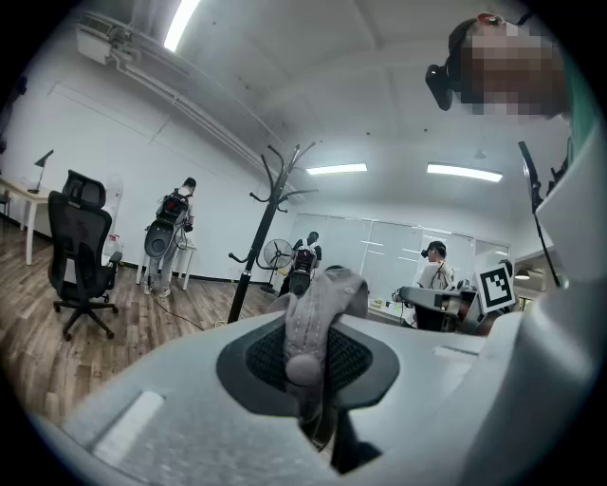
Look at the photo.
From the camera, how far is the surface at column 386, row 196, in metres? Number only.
3.267

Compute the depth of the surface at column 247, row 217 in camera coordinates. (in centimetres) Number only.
339.1

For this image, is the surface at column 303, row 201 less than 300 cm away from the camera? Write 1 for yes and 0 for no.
0

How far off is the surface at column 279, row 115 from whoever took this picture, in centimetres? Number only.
259.0

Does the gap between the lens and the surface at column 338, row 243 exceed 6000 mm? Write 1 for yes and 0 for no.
0

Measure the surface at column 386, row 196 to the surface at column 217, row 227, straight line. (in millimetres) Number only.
4081

